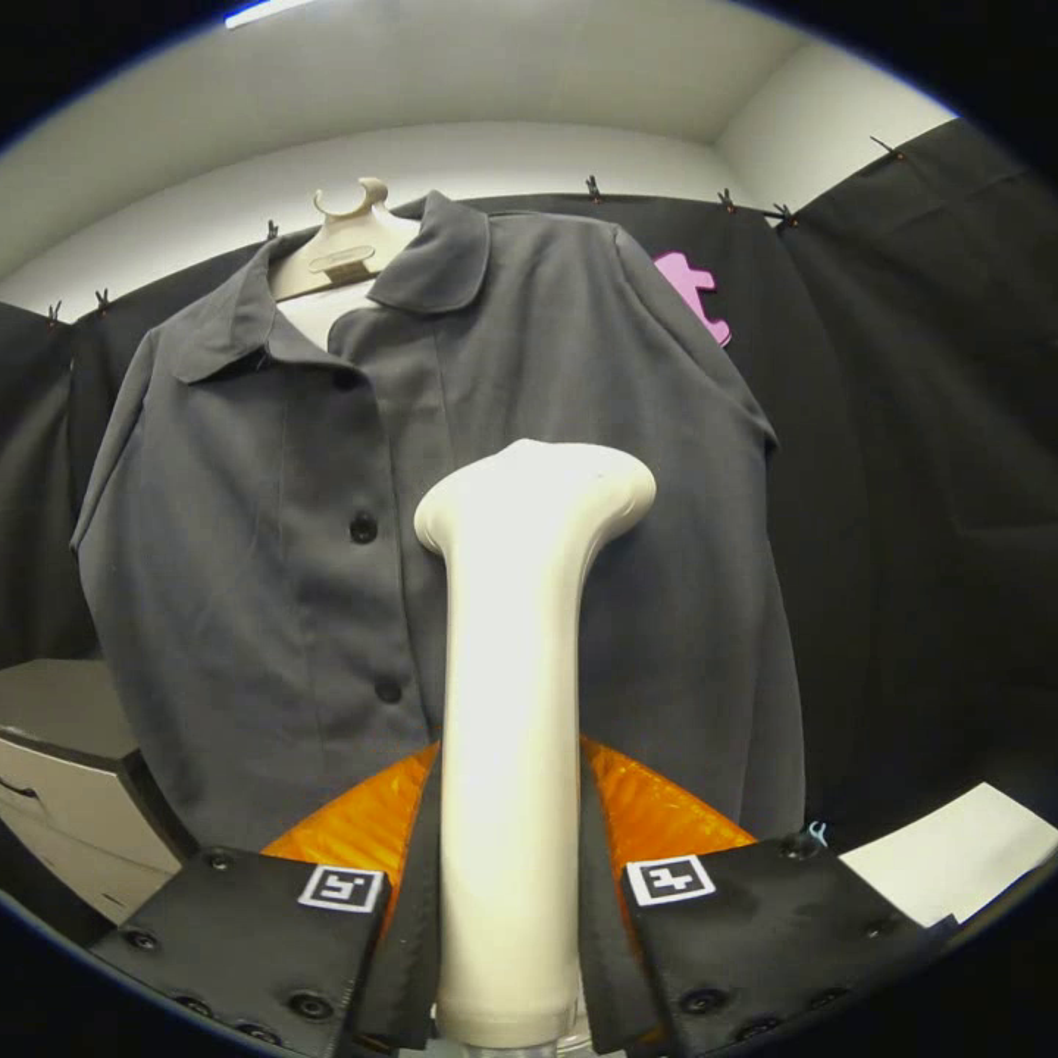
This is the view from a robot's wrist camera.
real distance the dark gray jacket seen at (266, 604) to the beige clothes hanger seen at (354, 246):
11.9 inches
